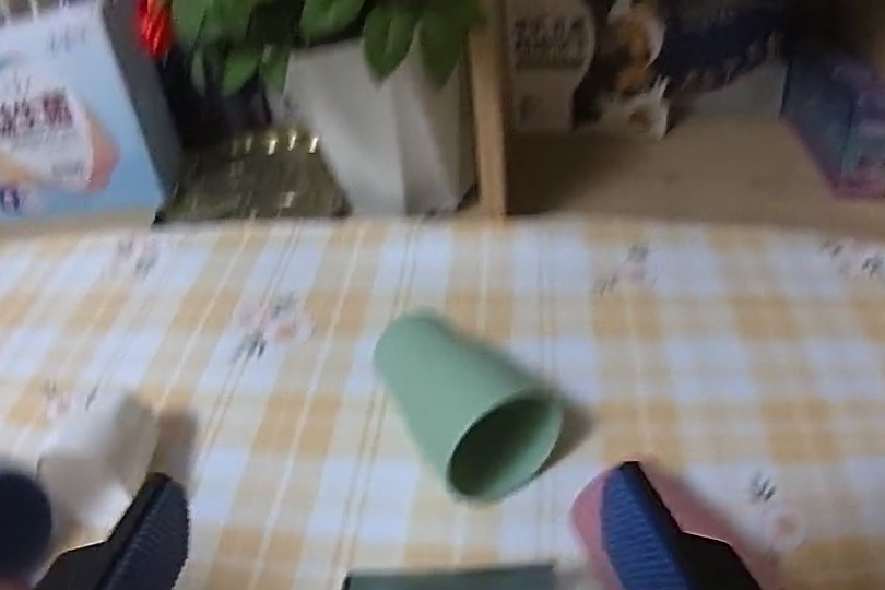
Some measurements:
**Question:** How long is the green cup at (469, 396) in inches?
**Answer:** Approximately 4.6 inches

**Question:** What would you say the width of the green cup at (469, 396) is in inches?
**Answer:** Approximately 2.6 inches

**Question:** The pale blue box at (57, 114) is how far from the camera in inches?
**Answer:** Approximately 25.1 inches

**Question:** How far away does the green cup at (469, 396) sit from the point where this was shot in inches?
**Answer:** Approximately 12.8 inches

